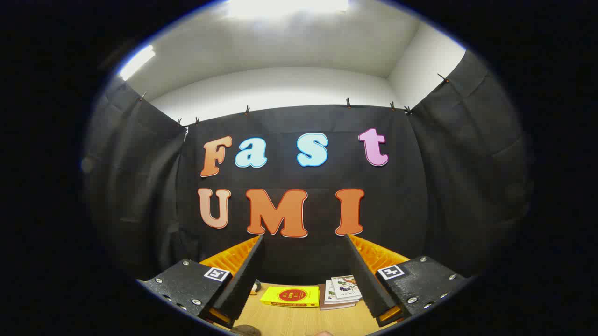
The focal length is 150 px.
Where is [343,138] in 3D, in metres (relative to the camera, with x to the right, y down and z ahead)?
(0.270, -0.286, 1.016)

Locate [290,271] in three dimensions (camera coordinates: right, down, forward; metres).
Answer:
(-0.084, 0.697, 0.768)

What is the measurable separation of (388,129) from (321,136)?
21.34 inches

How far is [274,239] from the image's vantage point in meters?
0.845

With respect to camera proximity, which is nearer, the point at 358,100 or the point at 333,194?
the point at 333,194

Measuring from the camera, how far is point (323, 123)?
3.507 feet

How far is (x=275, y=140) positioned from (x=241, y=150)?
27.4 centimetres

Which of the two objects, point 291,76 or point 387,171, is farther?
point 291,76

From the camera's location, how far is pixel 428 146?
0.898m

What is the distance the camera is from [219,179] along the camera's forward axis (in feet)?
3.293

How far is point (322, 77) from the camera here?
148.0 cm

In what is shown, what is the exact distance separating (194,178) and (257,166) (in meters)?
0.602

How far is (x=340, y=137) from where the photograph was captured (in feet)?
3.343

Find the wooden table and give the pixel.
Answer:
(299,319)

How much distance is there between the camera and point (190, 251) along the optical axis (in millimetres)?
870

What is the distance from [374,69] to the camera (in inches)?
57.22

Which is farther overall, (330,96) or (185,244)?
(330,96)

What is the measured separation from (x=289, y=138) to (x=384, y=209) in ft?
2.762
